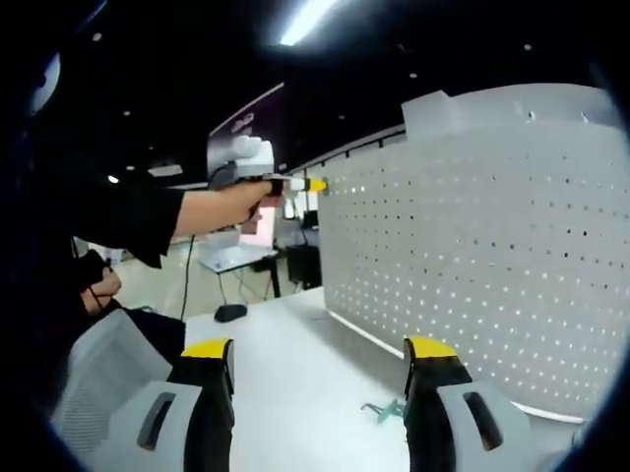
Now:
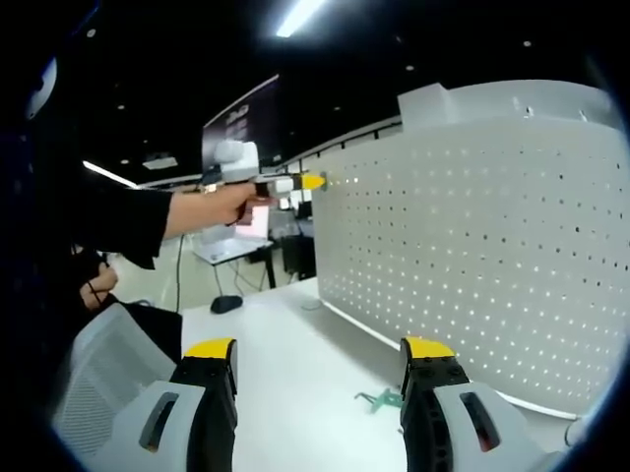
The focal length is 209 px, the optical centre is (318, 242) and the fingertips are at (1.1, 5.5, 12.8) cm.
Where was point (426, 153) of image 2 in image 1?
[431, 161]
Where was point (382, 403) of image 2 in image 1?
[388, 414]
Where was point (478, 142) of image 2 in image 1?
[484, 148]
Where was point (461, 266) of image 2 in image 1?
[469, 275]
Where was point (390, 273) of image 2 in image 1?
[397, 283]
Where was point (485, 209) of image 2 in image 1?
[493, 216]
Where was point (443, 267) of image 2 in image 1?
[451, 276]
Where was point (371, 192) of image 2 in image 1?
[378, 200]
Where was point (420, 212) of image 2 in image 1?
[427, 221]
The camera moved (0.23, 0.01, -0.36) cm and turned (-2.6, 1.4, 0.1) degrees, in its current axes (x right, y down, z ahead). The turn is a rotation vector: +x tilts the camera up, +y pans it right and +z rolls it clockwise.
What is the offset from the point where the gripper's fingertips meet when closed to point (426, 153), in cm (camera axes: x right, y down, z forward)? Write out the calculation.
Same point in image 1: (431, 161)
Lens distortion: too large to triangulate
Estimated depth ≈ 23.8 cm
Right of the camera ≈ 14.8 cm
Down from the camera ≈ -12.2 cm
From the fingertips = (right, down, depth) − fingertips = (14.8, -12.2, 23.8) − (1.1, 5.5, 12.8) = (13.7, -17.7, 11.0) cm
Between the fingers? no
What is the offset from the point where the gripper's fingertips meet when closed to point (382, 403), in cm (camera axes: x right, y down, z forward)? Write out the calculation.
Same point in image 1: (388, 414)
Lens distortion: too large to triangulate
Estimated depth ≈ 22.0 cm
Right of the camera ≈ 9.0 cm
Down from the camera ≈ 22.8 cm
From the fingertips = (right, down, depth) − fingertips = (9.0, 22.8, 22.0) − (1.1, 5.5, 12.8) = (7.9, 17.3, 9.2) cm
Between the fingers? no
